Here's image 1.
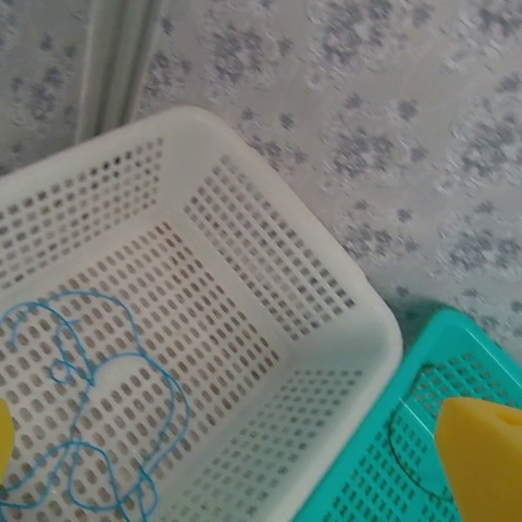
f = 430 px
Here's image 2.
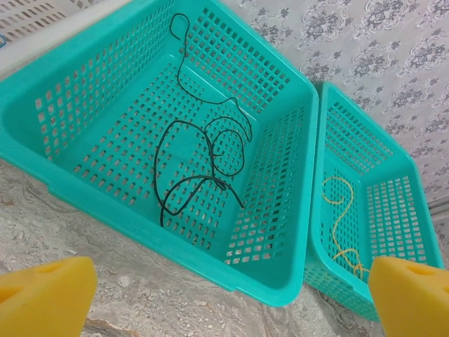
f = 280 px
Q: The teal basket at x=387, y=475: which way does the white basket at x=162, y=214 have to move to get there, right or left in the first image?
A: right
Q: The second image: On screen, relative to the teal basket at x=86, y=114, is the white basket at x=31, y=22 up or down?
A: up
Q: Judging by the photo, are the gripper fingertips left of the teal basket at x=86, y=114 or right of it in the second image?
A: right
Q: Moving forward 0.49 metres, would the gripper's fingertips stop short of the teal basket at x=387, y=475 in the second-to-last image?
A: No.
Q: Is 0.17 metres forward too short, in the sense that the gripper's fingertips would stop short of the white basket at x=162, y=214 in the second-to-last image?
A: Yes.
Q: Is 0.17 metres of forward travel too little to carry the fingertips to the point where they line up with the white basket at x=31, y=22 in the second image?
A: Yes.
